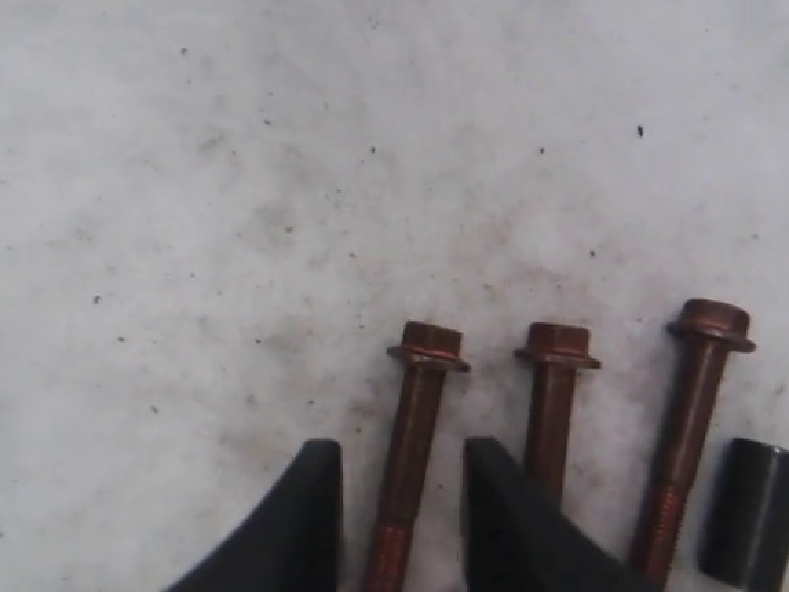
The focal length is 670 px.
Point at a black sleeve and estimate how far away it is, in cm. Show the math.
Location: (756, 518)
Endpoints: (735, 586), (770, 445)
Apparent span = sqrt((770 - 735)^2 + (586 - 445)^2) = 145 px
Real span ≈ 3.3 cm
Depth = focal length * real span / apparent span = 670 * 3.3 / 145 = 15.2 cm
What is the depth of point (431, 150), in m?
0.17
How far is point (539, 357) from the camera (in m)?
0.16
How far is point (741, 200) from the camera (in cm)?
18.1
